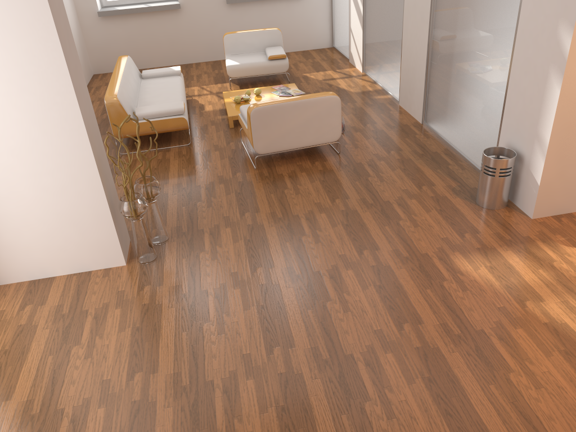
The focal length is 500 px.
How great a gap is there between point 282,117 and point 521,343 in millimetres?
2895

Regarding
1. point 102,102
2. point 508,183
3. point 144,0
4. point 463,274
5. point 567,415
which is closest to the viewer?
point 567,415

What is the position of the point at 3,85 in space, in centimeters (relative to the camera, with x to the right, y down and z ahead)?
(-170, -78, 297)

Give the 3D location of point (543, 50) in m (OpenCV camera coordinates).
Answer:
(1.79, -1.16, 3.49)

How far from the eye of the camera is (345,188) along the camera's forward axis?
14.9 feet

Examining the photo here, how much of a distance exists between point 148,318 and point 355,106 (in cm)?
415

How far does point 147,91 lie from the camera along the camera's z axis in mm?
6286

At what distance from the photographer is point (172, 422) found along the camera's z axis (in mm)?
2555

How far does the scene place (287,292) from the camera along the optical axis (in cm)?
336

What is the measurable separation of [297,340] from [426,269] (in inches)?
43.0

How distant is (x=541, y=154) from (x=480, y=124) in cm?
91

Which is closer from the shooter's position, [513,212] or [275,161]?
[513,212]

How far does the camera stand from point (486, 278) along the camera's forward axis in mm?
3352

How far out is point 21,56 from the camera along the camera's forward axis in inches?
115

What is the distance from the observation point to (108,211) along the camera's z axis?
3511 mm

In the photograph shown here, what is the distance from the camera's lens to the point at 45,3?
2.80 meters

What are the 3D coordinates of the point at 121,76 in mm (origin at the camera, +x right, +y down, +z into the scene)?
(-1965, -1646, 5897)

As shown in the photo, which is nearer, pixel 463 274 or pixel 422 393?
pixel 422 393

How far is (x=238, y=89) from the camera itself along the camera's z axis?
7.36m

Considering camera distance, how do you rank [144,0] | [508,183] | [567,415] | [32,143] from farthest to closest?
[144,0], [508,183], [32,143], [567,415]

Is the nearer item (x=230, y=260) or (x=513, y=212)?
(x=230, y=260)

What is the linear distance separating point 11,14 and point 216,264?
201 centimetres

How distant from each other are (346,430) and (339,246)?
5.16ft
